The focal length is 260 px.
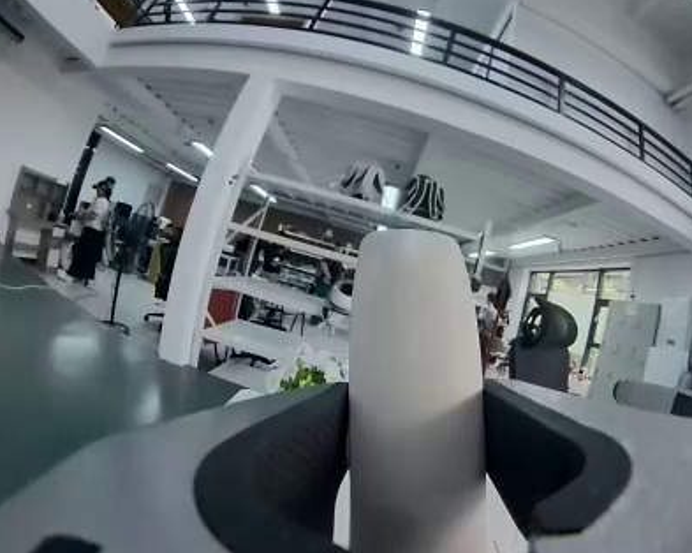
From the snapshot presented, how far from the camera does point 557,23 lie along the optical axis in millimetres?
1765

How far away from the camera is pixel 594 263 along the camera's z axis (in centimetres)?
327.9

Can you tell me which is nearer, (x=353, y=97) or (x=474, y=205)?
(x=353, y=97)

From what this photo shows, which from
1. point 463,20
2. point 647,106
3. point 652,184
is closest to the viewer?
point 652,184

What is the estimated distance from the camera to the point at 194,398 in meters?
1.622

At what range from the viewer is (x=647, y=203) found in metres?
1.453

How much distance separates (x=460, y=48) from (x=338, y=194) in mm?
2005

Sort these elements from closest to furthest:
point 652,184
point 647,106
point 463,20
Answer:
point 652,184 → point 647,106 → point 463,20

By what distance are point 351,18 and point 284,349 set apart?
3197 millimetres

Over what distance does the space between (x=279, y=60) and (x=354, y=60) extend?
2.127 feet

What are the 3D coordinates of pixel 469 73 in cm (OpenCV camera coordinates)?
(104.1, -187.9, 183.2)

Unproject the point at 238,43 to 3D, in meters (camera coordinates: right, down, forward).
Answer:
(-1.052, -1.939, 1.810)

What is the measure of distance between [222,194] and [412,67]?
1.717 m

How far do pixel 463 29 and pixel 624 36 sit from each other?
8.587 ft

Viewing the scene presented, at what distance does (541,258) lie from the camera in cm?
435.5

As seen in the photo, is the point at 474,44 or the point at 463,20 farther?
the point at 463,20

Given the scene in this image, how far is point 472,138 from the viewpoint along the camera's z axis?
5.705 feet

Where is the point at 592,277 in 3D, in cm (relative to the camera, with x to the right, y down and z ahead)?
(430.8, 13.1, 343.7)

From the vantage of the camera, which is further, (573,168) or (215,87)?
(215,87)

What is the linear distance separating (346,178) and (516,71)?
208.8 centimetres

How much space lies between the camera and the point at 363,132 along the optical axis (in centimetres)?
276.4

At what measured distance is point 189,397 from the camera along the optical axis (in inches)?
63.64

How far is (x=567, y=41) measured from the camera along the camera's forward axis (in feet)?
5.809
